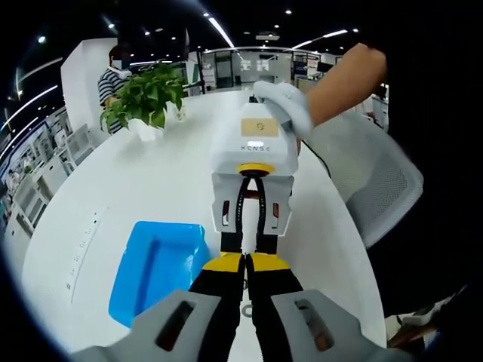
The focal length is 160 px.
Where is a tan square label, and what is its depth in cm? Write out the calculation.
Pixel: (253, 127)
Edges: (241, 126), (278, 127)
Apparent size = √((278 - 241)² + (127 - 126)²) = 37 px
Physical size ≈ 2.5 cm
Distance from the camera = focal length × physical size / apparent size = 160 × 2.5 / 37 = 10.8 cm
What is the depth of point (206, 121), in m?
0.731
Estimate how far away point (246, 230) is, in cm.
26.1
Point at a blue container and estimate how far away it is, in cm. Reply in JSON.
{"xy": [164, 256], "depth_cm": 21.6}
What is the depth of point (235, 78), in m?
5.084
